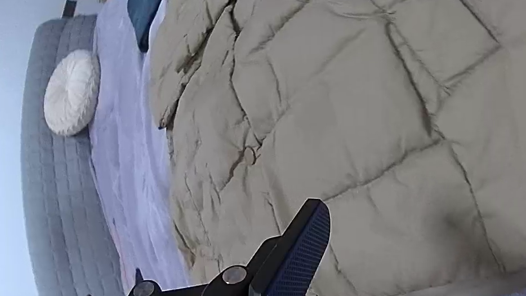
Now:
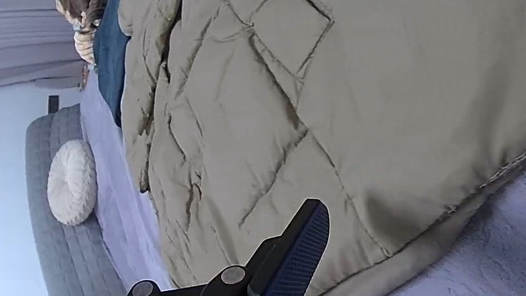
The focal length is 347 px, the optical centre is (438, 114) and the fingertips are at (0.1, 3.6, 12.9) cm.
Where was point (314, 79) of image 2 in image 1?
[468, 96]
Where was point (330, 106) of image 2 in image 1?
[486, 130]
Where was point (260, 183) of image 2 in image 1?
[359, 175]
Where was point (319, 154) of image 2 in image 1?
[454, 168]
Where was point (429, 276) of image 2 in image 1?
[520, 292]
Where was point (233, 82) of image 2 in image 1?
[352, 64]
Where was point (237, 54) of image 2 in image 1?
[365, 38]
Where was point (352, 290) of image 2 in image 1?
[445, 295]
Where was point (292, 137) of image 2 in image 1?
[420, 142]
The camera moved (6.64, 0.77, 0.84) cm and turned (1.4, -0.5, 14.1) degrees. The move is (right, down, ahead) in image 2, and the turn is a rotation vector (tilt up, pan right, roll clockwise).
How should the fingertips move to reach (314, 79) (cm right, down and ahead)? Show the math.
Match in image 1: (468, 96)
Lens distortion: small
Without the rotation = (468, 96) rotated by (-1.4, 0.5, -14.1) degrees = (467, 97)
Disparity in x = 467 - 314 = 153 px
Pixels from centre = 467 - 438 = 29 px
Depth = (focal length × move right - pixels from centre × move ahead) / disparity = (347 × 6.64 - 29 × 0.84) / 153 = (2304.08 - 24.36) / 153 = 2279.72 / 153 = 14.9 cm
Right of the camera ≈ -5.6 cm
Down from the camera ≈ -1.6 cm
From the fingertips = (right, down, depth) - fingertips = (-5.6, -1.6, 14.9) - (0.1, 3.6, 12.9) = (-5.7, -5.2, 2.0) cm
Would closing now pinch that exact spot? no
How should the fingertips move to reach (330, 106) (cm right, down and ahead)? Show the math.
Match in image 1: (486, 130)
Lens distortion: small
Without the rotation = (486, 130) rotated by (-1.4, 0.5, -14.1) degrees = (493, 126)
Disparity in x = 493 - 330 = 163 px
Pixels from centre = 493 - 438 = 55 px
Depth = (focal length × move right - pixels from centre × move ahead) / disparity = (347 × 6.64 - 55 × 0.84) / 163 = (2304.08 - 46.2) / 163 = 2257.88 / 163 = 13.9 cm
Right of the camera = (x - centre x) × depth / focal length = (330 - 438) × 13.9 / 347 = -4.3 cm
Down from the camera = (y - centre y) × depth / focal length = (106 - 114) × 13.9 / 347 = -0.3 cm
From the fingertips = (right, down, depth) - fingertips = (-4.3, -0.3, 13.9) - (0.1, 3.6, 12.9) = (-4.4, -3.9, 1.0) cm
Would closing now pinch that exact spot? no
